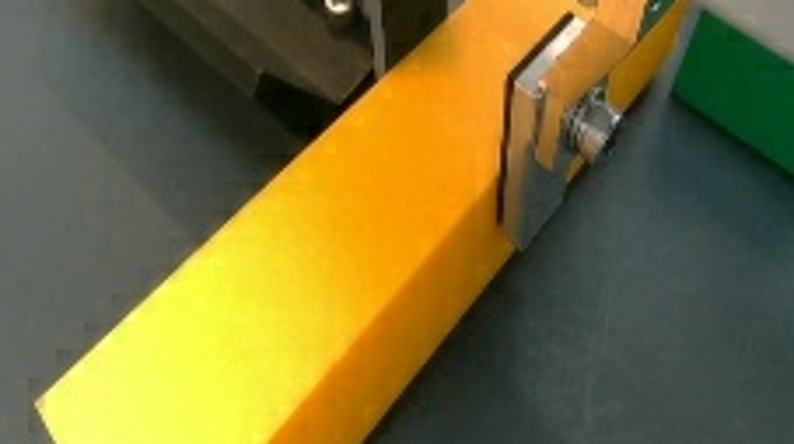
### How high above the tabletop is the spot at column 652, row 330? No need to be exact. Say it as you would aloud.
zero millimetres

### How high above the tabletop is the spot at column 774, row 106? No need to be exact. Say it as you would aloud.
sixteen millimetres

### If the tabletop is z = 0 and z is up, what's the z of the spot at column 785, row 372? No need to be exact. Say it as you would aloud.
zero millimetres

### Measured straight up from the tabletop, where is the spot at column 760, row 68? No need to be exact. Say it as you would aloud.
twenty-three millimetres

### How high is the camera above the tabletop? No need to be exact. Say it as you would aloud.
one hundred forty-five millimetres

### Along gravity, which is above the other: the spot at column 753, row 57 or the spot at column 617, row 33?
the spot at column 617, row 33

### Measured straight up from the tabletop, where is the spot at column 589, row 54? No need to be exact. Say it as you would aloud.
seventy millimetres

